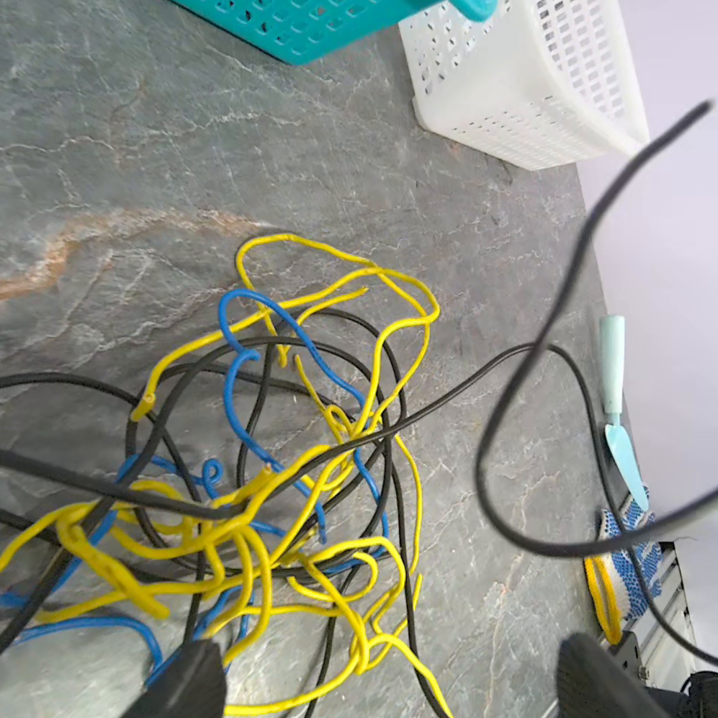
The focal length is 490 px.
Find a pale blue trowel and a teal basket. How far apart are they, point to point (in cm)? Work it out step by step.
Pale blue trowel: pixel (611, 323), depth ≈ 53.1 cm
Teal basket: pixel (298, 11), depth ≈ 22.1 cm
Gap across the image ≈ 30.2 cm
Depth gap = 53.1 - 22.1 = 31.0 cm
Distance = √(gap across the image² + depth gap²) = √(30.2² + 31.0²) = 43.3 cm
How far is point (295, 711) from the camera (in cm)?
20.3
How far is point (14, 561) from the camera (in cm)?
14.5
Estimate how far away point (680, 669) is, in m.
0.557
